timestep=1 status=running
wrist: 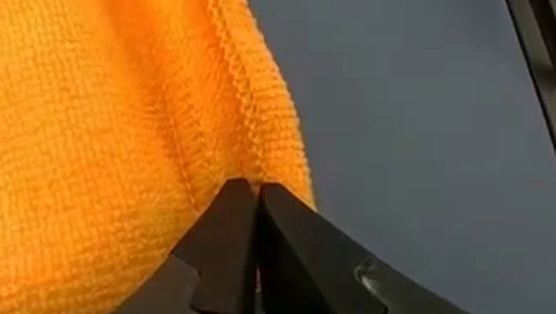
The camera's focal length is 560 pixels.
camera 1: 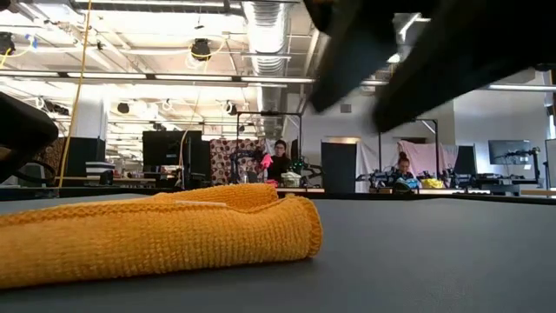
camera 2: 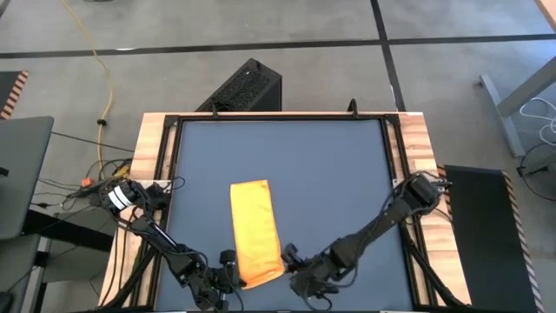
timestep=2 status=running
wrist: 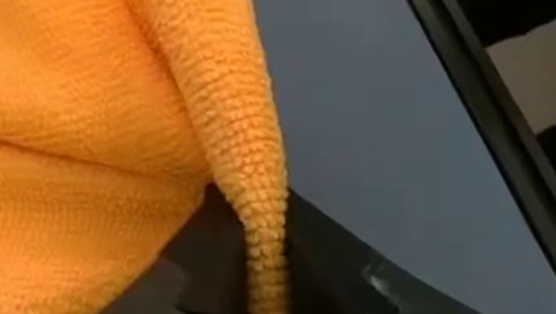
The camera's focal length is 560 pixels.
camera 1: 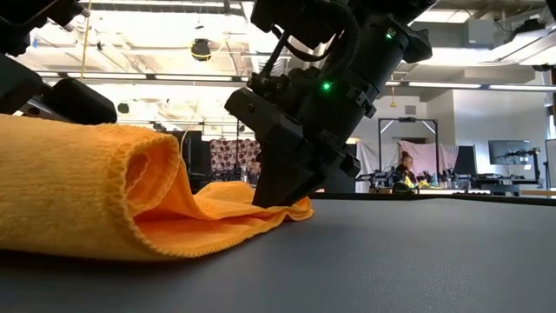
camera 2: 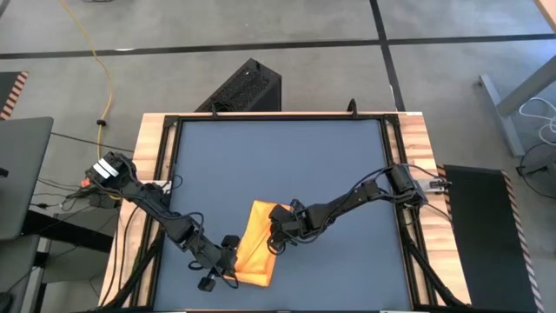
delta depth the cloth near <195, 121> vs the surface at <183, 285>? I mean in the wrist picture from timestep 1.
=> About 4.3 centimeters.
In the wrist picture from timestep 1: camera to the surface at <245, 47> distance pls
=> About 11.1 centimeters.
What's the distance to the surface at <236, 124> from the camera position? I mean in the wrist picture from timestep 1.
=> About 10.8 centimeters.
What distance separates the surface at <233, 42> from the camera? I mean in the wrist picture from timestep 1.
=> About 11.1 centimeters.
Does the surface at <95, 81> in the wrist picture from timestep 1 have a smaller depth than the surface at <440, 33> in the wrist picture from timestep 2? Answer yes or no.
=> Yes.
